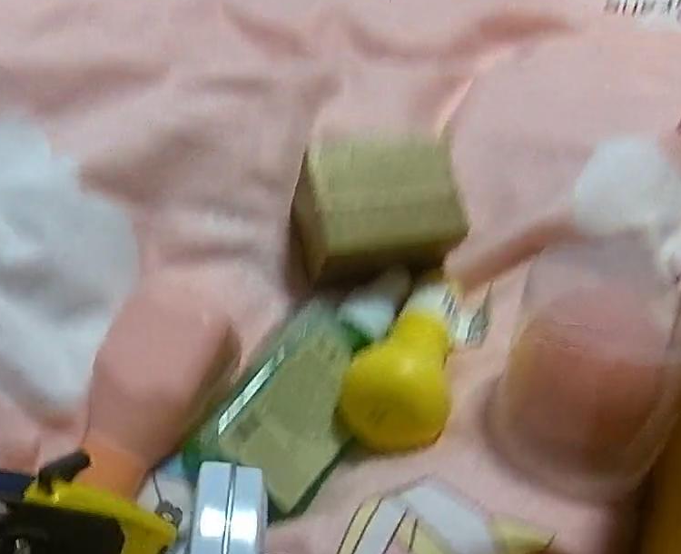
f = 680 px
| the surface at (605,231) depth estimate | 282 mm |
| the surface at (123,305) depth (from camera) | 248 mm |
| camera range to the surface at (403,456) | 226 mm |
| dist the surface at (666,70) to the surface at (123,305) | 422 mm |
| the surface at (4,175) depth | 255 mm |
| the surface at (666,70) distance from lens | 451 mm |
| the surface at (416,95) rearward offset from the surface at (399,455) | 128 mm |
